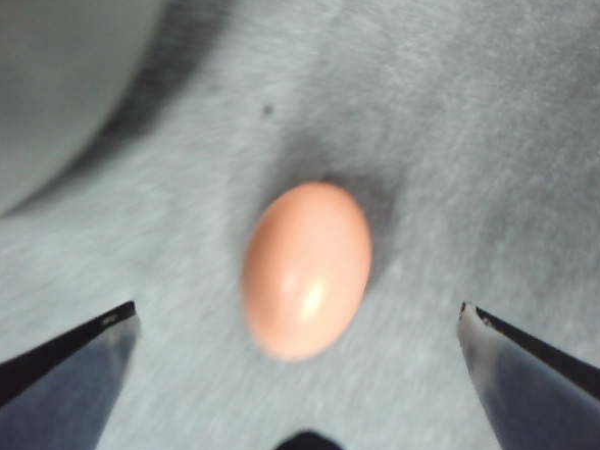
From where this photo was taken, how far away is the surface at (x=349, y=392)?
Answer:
The surface at (x=349, y=392) sits about 177 millimetres away.
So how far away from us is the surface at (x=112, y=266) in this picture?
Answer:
Estimated at 188 millimetres.
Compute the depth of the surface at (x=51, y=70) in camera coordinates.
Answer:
Roughly 159 millimetres.
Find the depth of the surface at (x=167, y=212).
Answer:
I'd estimate 185 millimetres.
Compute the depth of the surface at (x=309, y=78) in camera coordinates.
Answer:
180 millimetres, roughly.
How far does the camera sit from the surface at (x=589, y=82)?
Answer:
Looks like 169 millimetres.
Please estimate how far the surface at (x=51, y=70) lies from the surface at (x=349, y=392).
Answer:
Straight line: 158 millimetres.
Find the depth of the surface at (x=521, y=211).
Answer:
About 171 millimetres.
